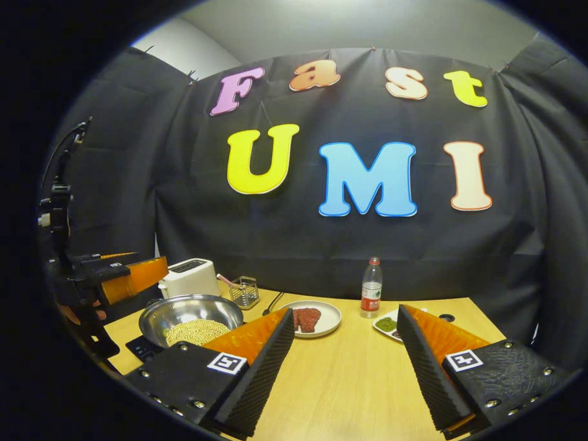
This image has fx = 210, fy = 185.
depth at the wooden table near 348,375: 32.0 centimeters
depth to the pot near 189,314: 47.7 centimeters
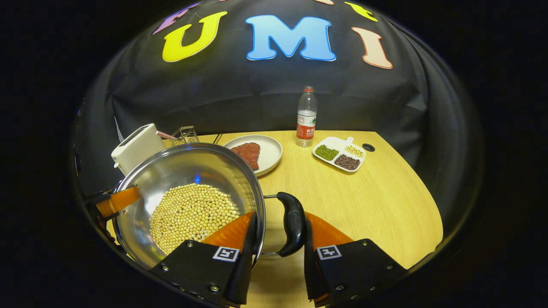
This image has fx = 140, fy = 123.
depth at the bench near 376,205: 24.5 centimeters
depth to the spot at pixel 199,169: 21.8 centimeters
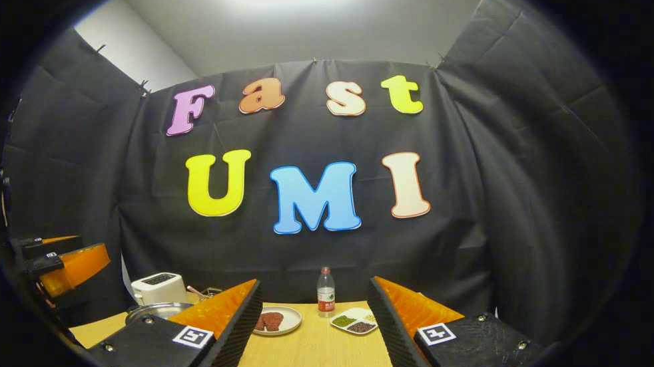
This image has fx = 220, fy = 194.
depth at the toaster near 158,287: 46.4 centimeters
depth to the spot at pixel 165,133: 90.8 centimeters
